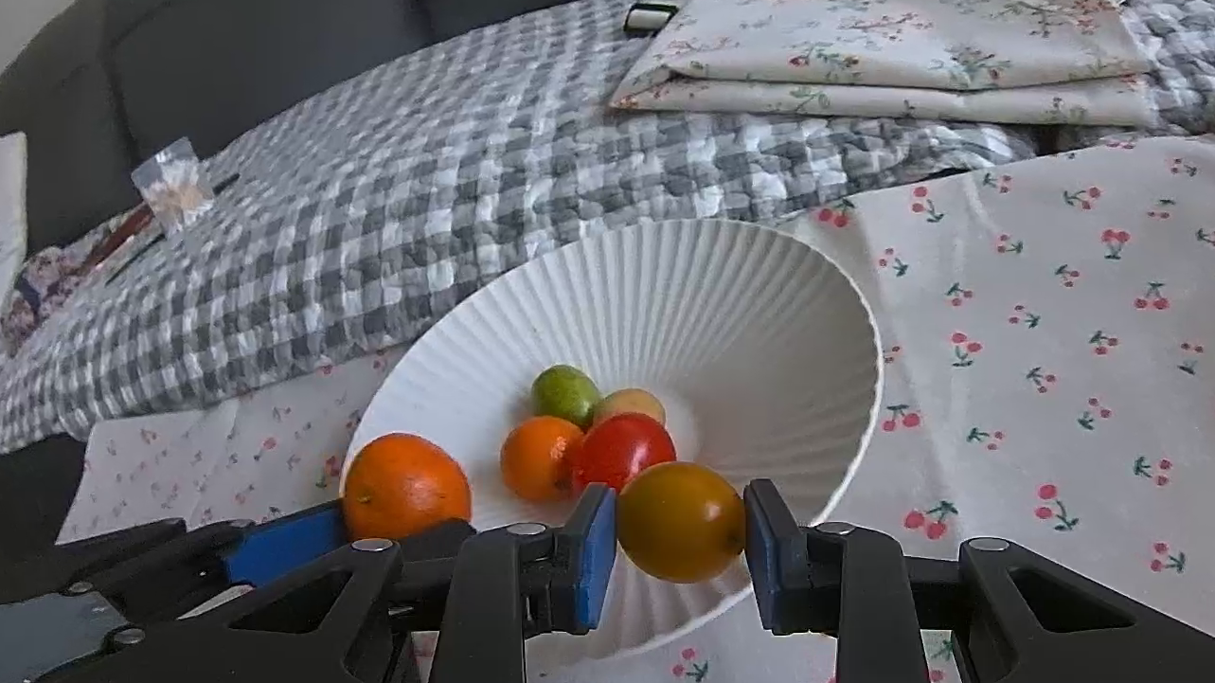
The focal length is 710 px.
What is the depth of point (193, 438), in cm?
40.1
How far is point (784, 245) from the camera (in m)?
0.290
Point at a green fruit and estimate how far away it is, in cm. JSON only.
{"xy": [566, 393], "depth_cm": 28.2}
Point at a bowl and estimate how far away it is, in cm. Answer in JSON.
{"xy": [740, 325], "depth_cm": 29.0}
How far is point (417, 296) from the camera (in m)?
0.382
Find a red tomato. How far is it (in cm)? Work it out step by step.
Location: (624, 444)
Opposite edges: (571, 478), (662, 426)
Size in the image = sqrt((662 - 571)^2 + (478 - 426)^2) = 105 px
True size ≈ 3.7 cm
Depth = focal length * true size / size in the image = 710 * 3.7 / 105 = 25.0 cm
